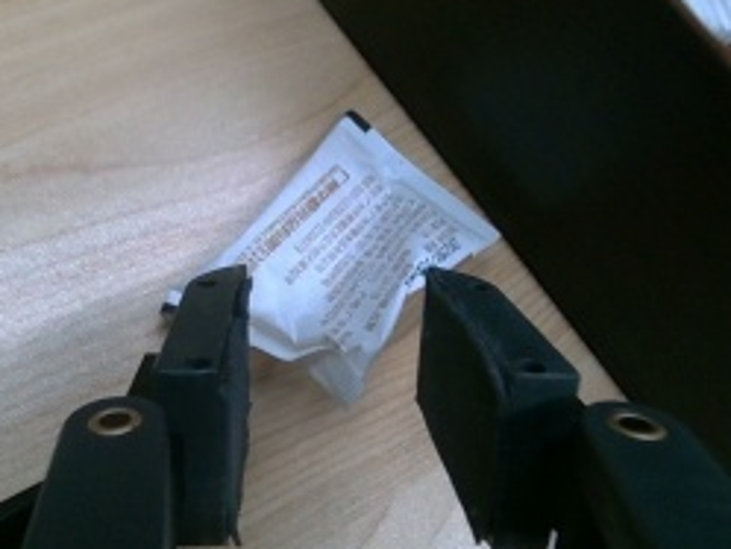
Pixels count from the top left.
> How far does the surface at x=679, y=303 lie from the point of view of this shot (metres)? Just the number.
0.132
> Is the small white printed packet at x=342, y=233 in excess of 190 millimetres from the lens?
No
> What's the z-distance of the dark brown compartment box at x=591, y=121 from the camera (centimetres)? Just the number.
12.6
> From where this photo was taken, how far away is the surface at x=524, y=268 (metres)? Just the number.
0.156
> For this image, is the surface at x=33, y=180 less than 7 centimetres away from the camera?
No
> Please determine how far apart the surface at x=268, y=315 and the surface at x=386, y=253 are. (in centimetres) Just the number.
2.7
